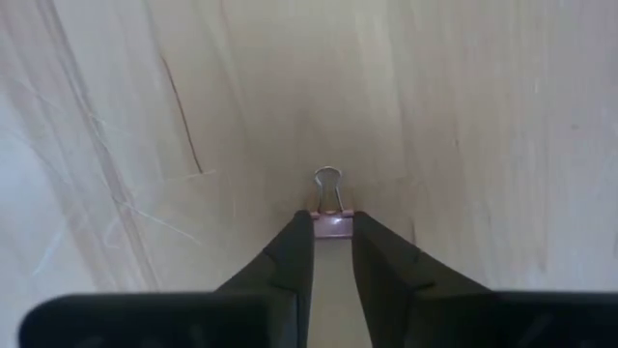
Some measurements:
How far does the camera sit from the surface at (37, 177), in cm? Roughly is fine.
9
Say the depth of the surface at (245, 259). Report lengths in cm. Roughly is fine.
10
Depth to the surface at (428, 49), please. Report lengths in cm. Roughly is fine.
8
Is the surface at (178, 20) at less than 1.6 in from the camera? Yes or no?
no
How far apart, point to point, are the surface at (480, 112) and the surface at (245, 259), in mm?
84
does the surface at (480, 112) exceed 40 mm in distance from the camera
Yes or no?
yes
